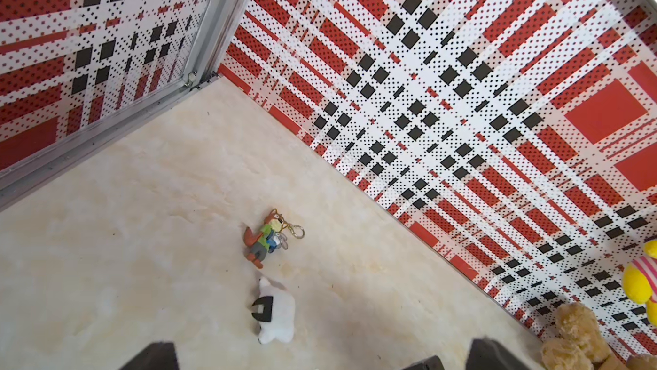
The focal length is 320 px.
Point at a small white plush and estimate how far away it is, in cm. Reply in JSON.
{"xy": [274, 313], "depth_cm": 32.9}
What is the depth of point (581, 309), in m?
0.605
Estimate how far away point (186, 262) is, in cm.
33.3
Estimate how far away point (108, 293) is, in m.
0.278
